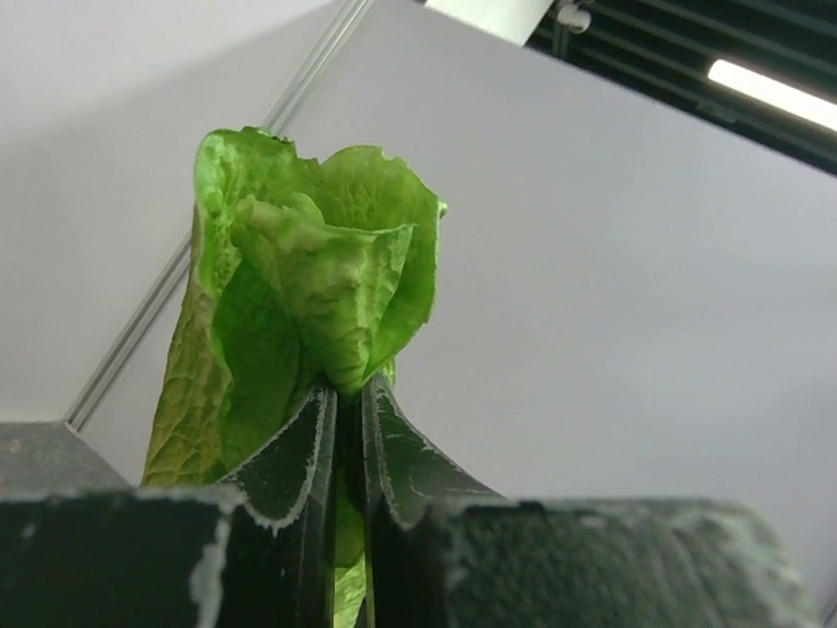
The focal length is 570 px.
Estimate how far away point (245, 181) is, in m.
0.139
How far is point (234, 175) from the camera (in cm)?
13.7
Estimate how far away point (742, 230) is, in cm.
75.2
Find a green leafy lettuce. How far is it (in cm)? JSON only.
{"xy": [309, 297], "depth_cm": 12.0}
